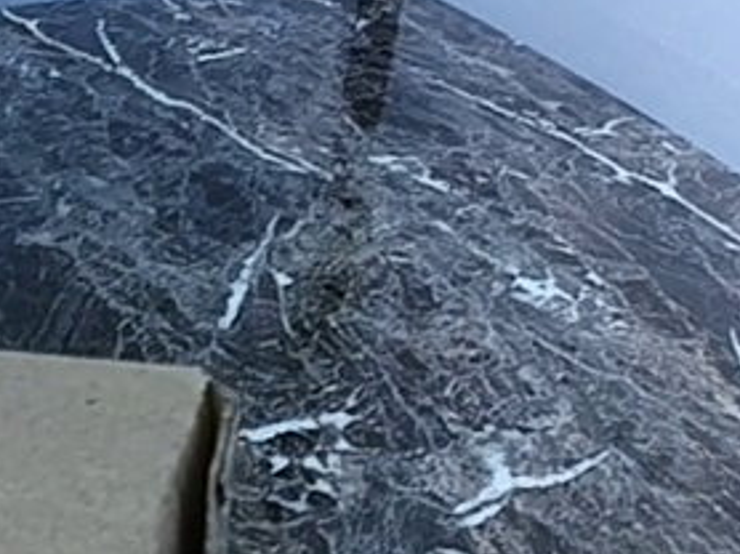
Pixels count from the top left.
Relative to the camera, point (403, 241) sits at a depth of 16in.
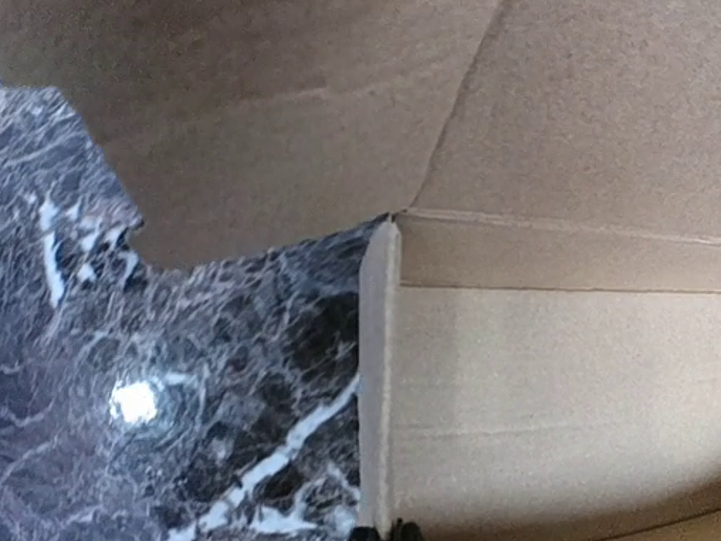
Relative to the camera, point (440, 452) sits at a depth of 5in.
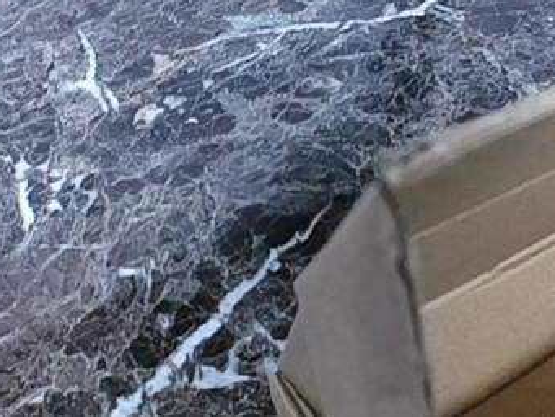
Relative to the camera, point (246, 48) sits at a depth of 11in.
